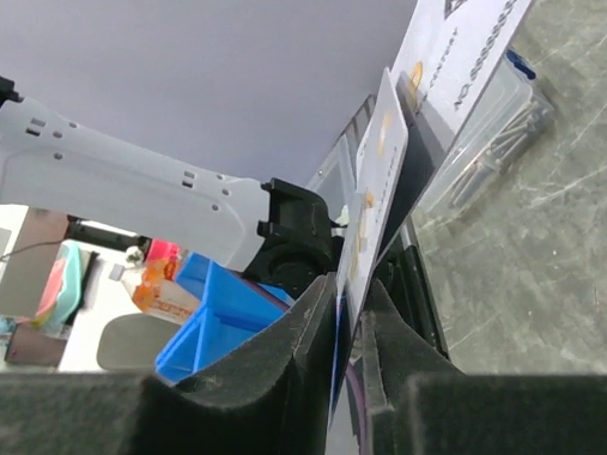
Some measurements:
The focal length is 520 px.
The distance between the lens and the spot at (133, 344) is 268.7 cm.
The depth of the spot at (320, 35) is 63.5 cm.
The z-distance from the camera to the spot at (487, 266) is 39.1 cm.
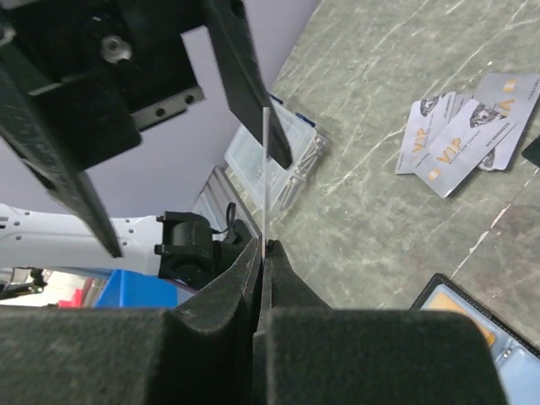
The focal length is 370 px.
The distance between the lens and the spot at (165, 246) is 45.3 cm.
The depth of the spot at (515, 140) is 29.5 cm.
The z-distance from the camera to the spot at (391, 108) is 42.7 cm.
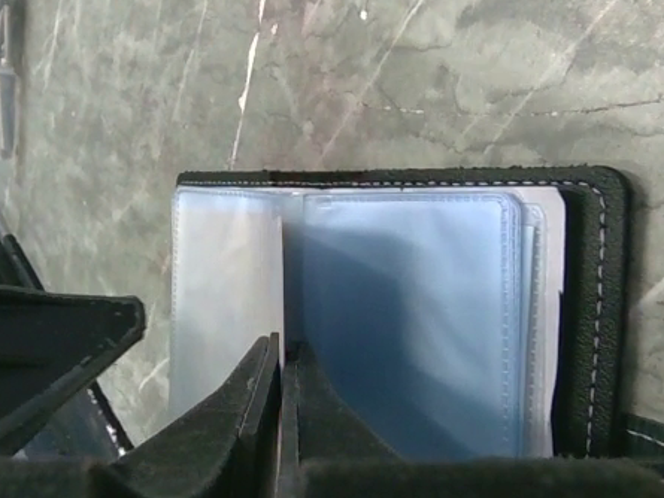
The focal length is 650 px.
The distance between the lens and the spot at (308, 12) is 16.8 cm.
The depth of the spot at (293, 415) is 9.5 cm.
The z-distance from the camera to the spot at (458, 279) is 12.3 cm.
